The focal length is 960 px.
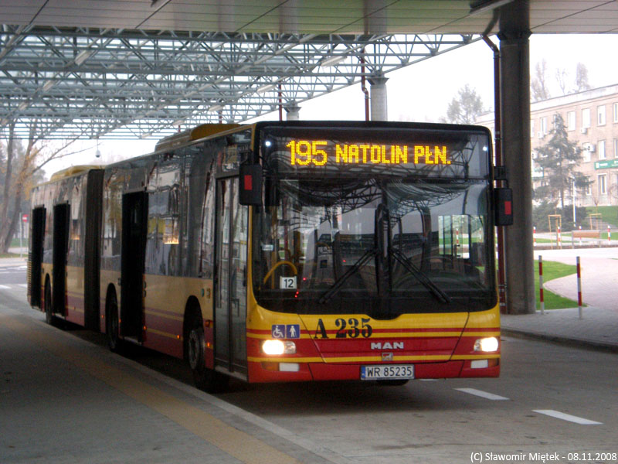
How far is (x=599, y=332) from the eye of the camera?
653 inches

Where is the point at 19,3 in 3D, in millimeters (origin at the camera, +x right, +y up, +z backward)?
(-5930, 4679, -19578)

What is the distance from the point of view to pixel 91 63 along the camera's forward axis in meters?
39.3

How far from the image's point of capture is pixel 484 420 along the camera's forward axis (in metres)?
8.88

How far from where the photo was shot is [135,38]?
31375mm

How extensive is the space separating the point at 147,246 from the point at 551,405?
6130 millimetres

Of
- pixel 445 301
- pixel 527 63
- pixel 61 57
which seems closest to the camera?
pixel 445 301

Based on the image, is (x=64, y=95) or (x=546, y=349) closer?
(x=546, y=349)

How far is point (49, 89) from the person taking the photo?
42.5 meters

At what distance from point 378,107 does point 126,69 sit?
33.0 feet

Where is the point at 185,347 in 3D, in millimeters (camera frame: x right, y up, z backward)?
(-1473, -1381, -11422)

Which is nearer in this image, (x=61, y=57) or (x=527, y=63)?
(x=527, y=63)

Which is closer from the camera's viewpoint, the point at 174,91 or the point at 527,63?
the point at 527,63

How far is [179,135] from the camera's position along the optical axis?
12742mm

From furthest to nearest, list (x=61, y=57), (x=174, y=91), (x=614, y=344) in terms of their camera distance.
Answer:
(x=174, y=91), (x=61, y=57), (x=614, y=344)

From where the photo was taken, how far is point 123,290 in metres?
14.5

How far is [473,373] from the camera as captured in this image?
947 centimetres

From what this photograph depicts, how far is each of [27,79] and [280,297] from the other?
1392 inches

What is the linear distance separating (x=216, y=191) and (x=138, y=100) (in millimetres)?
41403

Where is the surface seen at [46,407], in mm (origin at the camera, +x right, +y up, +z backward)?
(-2570, -1722, -9359)

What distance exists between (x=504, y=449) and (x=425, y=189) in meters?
2.95

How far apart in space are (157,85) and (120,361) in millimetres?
35659

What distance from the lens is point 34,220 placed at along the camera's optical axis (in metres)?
21.9
